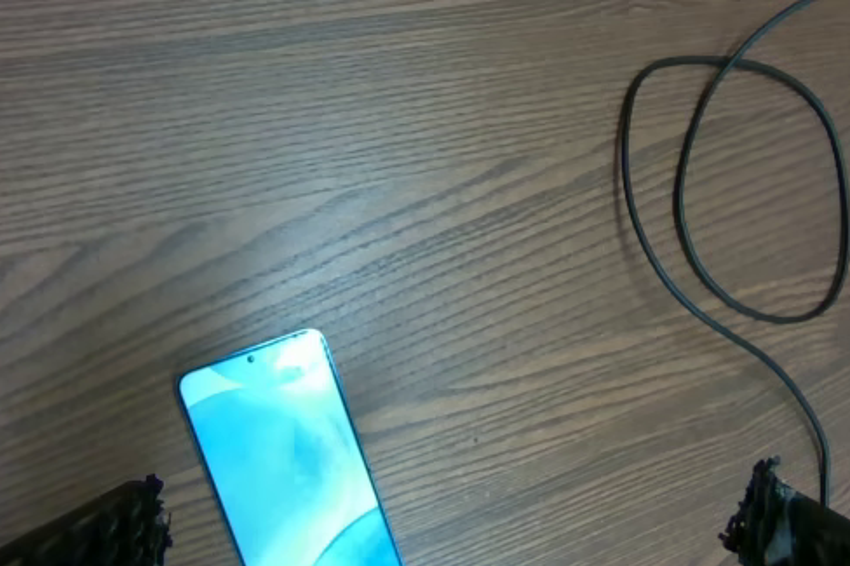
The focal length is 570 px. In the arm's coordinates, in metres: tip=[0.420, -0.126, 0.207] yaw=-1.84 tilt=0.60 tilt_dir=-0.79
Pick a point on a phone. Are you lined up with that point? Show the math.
Phone: pixel (265, 406)
Spot straight below the gripper: (304, 399)
Error right in the picture ≈ -0.019 m
Error up in the picture ≈ -0.003 m
Picture right, in the arm's axes = (cos(yaw), sin(yaw)) = (cos(-1.84), sin(-1.84)) = (-0.266, -0.964)
Picture up, in the arm's axes = (-sin(yaw), cos(yaw)) = (0.964, -0.266)
Move = error right × picture right + error up × picture up = -0.019 × (-0.266, -0.964) + (-0.003) × (0.964, -0.266) = (0.002, 0.019) m
Goal = tip + move = (0.420, -0.126) + (0.002, 0.019) = (0.422, -0.107) m
Length of the move = √(0.002² + 0.019²) = 0.019 m
Lined up (within 0.02 m)? 0.019 < 0.02, so yes
